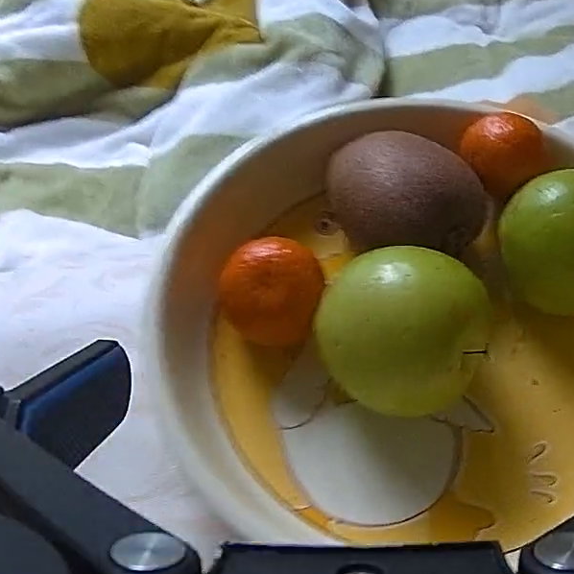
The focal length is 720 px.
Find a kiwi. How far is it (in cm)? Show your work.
Location: (404, 190)
Endpoints: (325, 188), (490, 198)
Span in the image = sqrt((490 - 325)**2 + (198 - 188)**2) = 165 px
Physical span ~ 6.0 cm
Depth = focal length * physical span / span in the image = 720 * 6.0 / 165 = 26.2 cm
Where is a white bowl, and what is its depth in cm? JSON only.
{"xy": [186, 281], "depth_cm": 23.6}
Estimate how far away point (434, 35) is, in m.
0.69
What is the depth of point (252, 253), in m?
0.23
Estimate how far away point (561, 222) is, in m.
0.23
